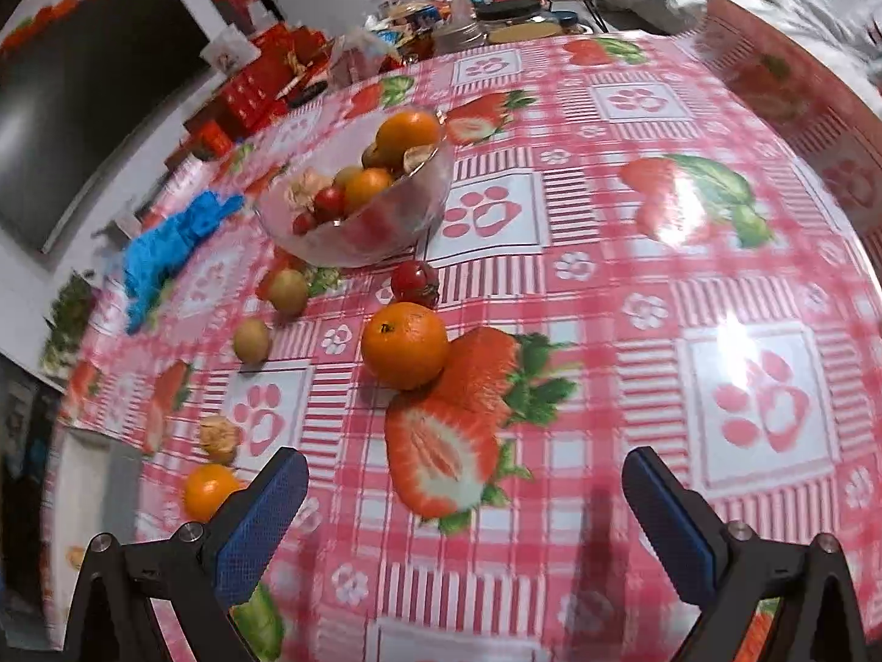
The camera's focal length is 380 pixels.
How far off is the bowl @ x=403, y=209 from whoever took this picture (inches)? Its depth is about 7.0in.
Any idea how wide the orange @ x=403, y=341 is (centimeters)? roughly 3.6cm
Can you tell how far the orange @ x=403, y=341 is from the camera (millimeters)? Roughly 149mm from the viewpoint.
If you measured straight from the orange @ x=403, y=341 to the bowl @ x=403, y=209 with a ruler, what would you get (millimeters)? It's about 73mm.
